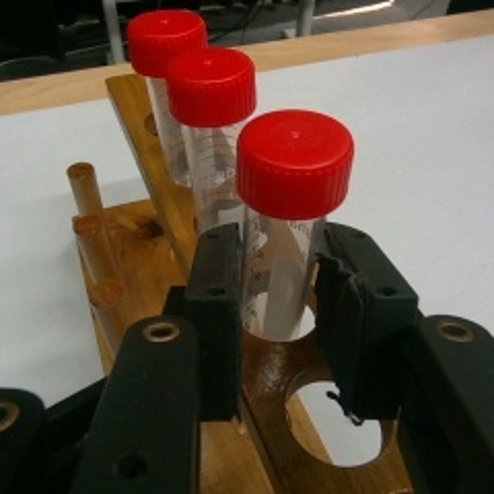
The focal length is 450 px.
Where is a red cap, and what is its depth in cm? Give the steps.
Location: (295, 149)
Opposite edges: (237, 164), (350, 164)
Size in pixels = 350 - 237 = 113 px
Actual size ≈ 1.8 cm
Distance = focal length × actual size / size in pixels = 450 × 1.8 / 113 = 7.2 cm
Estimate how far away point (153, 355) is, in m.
0.06
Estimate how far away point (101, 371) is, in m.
0.19
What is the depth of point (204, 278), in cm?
8.1
